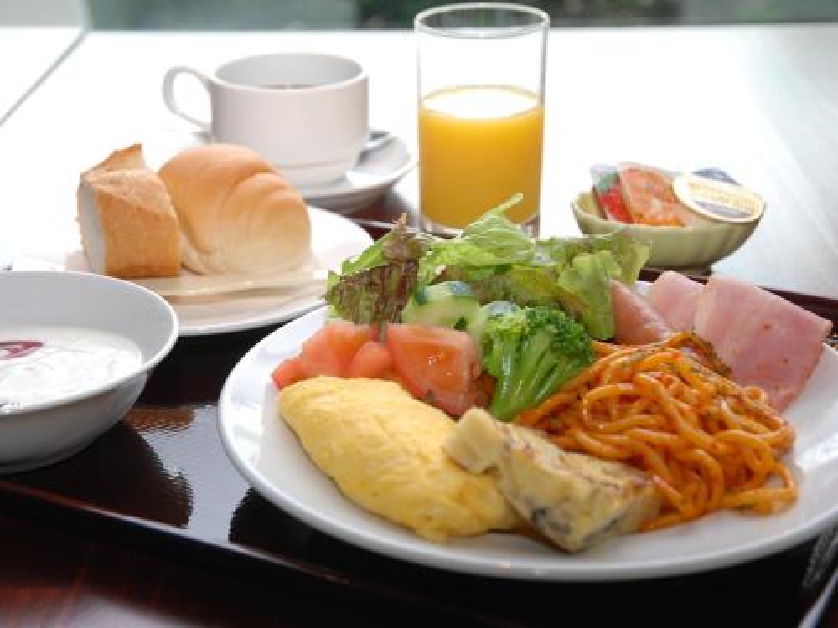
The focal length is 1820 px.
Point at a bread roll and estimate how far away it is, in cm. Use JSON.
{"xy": [235, 211], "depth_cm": 80.9}
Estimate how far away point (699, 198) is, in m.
0.856
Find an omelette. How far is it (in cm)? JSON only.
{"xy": [393, 456], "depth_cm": 61.4}
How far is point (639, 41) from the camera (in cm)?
123.0
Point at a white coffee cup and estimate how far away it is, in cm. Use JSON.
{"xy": [287, 111], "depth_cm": 90.9}
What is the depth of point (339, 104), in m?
0.915
